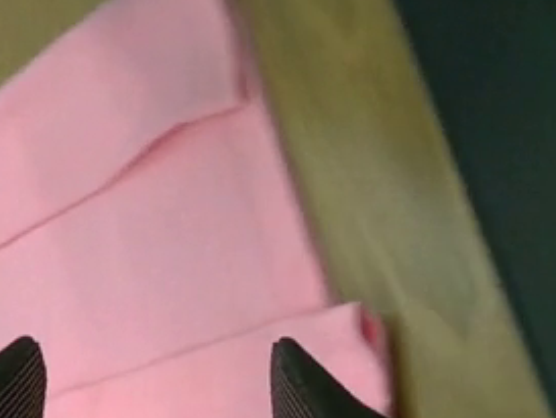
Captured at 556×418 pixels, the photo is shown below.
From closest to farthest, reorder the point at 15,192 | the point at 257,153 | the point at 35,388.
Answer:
the point at 35,388 → the point at 257,153 → the point at 15,192

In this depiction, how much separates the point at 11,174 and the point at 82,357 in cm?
10.0

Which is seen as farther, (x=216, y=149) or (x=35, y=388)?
(x=216, y=149)

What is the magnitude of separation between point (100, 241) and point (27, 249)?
46 mm

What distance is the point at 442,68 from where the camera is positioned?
0.866 ft

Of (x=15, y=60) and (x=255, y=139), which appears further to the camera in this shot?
(x=15, y=60)

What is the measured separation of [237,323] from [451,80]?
11.0cm

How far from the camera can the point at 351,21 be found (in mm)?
285

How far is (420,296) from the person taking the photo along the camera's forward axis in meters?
0.25

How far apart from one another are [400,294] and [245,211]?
0.07 metres

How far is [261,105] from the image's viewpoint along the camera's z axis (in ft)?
0.97

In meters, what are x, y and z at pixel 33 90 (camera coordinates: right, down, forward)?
(-0.115, -0.055, 0.367)

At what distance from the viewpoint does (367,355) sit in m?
0.25

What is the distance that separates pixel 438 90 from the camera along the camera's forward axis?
0.864ft

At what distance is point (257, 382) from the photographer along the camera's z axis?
0.906 ft

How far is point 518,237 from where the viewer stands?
0.24 metres

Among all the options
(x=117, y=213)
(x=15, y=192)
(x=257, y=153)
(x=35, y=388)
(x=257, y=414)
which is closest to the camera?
(x=35, y=388)

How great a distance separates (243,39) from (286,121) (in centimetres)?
4.0

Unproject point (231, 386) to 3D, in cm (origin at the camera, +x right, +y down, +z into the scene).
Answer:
(-1.7, 6.3, 28.2)

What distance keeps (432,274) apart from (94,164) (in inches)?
6.21

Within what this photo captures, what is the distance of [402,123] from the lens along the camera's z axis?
26.8cm

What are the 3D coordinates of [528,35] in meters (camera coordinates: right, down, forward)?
(0.074, -0.051, 0.251)

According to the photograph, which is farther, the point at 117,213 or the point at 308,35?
the point at 117,213
